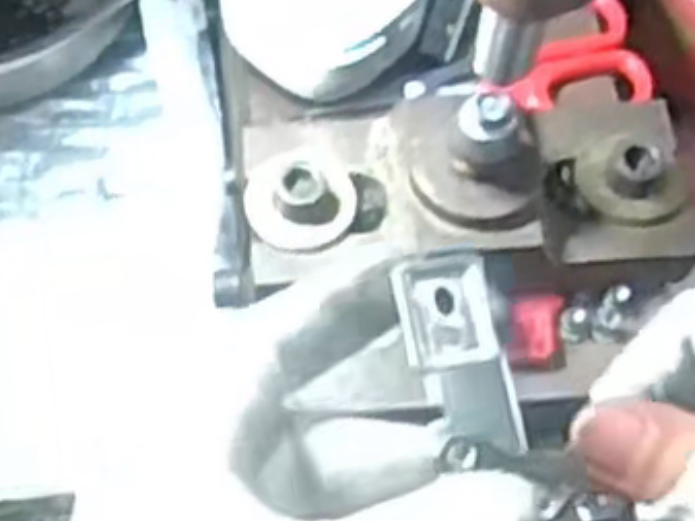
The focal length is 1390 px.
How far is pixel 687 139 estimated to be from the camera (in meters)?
0.553

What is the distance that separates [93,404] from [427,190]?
16.0 centimetres

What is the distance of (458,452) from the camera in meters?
0.294

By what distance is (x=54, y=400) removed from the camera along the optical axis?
0.465 m

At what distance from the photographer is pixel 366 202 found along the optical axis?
1.259ft

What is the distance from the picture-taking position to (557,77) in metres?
0.420

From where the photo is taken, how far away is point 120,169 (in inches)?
20.59

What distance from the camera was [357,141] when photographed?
38.9 centimetres

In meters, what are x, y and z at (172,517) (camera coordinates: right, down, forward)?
(-0.035, 0.051, 0.273)

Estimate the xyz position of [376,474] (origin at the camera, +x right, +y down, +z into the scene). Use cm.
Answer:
(0.6, 4.7, 30.3)

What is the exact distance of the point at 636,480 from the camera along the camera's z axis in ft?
0.944

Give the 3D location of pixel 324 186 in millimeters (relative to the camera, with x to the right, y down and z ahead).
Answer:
(-6, -20, 371)

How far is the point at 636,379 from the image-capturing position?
302 mm
